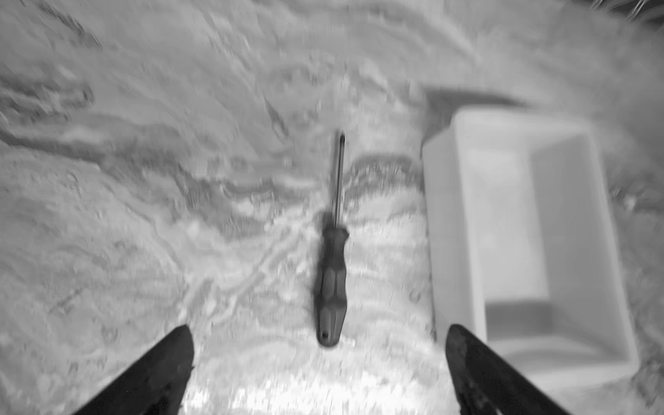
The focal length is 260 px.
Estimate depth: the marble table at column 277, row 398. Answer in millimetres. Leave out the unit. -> 257
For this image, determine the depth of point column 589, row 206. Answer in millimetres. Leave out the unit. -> 295
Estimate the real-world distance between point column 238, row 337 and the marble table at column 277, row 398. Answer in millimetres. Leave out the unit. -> 65
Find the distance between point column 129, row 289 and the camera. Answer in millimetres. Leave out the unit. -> 238
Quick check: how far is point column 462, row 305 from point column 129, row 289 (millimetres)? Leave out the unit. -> 310
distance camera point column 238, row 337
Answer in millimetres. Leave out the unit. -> 255
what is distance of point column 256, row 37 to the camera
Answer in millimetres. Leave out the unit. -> 298
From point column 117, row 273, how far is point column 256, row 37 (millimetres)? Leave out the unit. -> 274
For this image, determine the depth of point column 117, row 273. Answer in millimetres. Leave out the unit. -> 237
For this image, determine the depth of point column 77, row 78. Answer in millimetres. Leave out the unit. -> 248
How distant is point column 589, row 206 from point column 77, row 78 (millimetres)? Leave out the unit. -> 551
